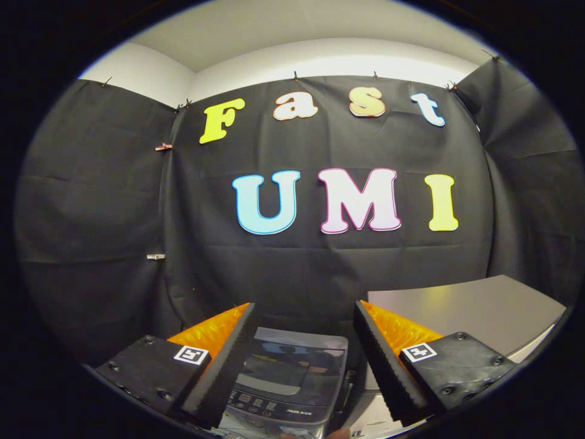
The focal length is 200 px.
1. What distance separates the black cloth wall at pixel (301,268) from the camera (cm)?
81.5
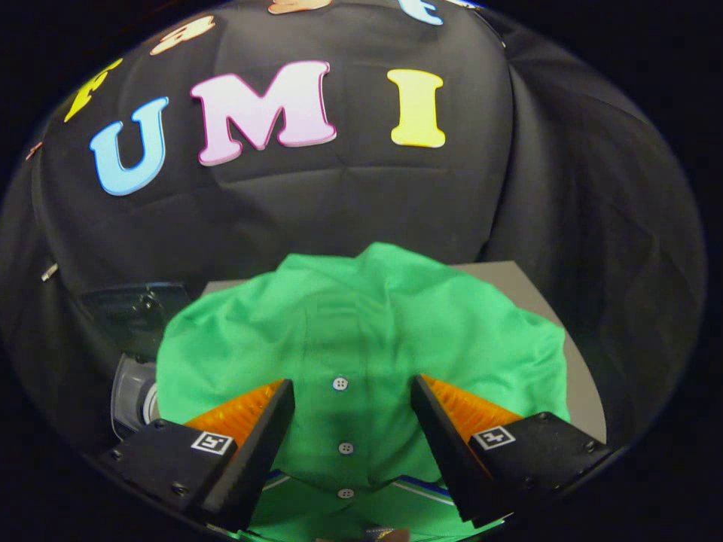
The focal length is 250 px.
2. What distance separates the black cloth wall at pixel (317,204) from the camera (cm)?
62.3
